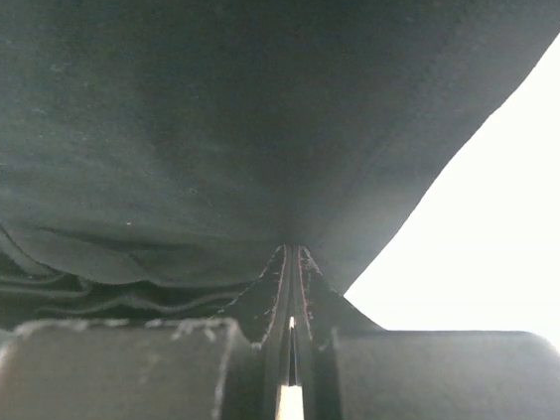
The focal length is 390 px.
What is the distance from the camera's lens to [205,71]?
10.2 centimetres

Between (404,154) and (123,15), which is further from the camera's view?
(404,154)

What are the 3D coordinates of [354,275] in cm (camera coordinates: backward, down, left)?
(-16.3, 2.8, -3.2)

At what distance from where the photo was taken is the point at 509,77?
0.10m

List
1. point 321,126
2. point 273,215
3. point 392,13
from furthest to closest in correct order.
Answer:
1. point 273,215
2. point 321,126
3. point 392,13

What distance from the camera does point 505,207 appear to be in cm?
12.8

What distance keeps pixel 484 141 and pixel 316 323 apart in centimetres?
7.6

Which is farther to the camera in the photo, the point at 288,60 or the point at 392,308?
the point at 392,308

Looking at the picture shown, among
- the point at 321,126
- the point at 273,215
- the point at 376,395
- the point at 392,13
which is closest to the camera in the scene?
the point at 376,395

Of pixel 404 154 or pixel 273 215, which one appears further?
pixel 273 215

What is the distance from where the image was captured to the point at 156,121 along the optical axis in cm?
11.4

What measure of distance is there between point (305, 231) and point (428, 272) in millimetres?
58

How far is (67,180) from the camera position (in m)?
0.14

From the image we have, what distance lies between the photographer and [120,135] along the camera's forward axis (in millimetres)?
119

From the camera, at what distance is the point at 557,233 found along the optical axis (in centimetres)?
13.5

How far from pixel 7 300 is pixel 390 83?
0.20 meters

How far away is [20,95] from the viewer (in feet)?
0.37

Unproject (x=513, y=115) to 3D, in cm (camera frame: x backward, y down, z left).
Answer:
(-10.4, -2.6, -6.5)

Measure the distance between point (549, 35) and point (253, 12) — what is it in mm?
69

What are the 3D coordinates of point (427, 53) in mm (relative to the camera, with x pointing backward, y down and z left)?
(-92, -38, -36)

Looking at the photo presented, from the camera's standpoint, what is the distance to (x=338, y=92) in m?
0.10

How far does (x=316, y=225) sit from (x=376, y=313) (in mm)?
70

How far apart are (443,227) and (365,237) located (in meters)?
0.03
